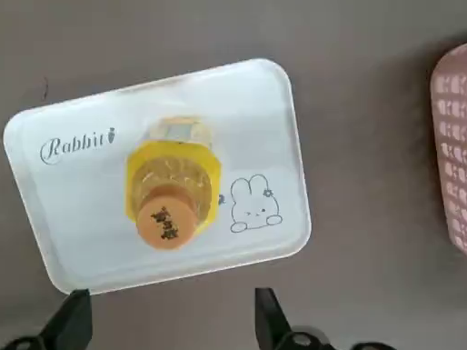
- Where does the pink basket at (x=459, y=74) sit laterally compared with the fingertips? Give it in centimetres.
= right 24.4
- Measure how far the pink basket sits above or below the gripper's centerline in the wrist view. Give it in centimetres.
= up 12.4
- I want to know how far the pink basket is from the camera. Give it in centimetres. Number only.
= 31.1
